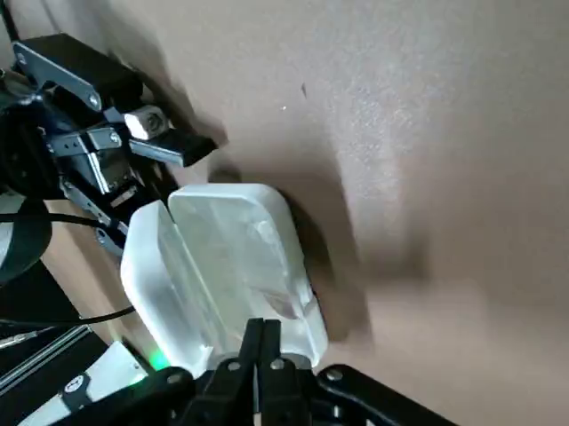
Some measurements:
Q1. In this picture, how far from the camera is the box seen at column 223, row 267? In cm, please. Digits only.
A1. 19.6

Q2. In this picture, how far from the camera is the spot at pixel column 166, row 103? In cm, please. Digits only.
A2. 18.2

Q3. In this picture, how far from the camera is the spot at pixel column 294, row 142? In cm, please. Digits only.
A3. 13.7

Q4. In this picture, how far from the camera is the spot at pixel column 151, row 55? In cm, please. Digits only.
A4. 16.9

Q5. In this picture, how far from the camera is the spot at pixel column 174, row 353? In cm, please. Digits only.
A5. 16.6

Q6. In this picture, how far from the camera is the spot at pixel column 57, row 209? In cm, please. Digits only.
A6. 51.3

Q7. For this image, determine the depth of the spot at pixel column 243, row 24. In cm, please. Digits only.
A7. 12.4

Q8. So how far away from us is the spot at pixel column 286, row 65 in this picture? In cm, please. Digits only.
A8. 12.1

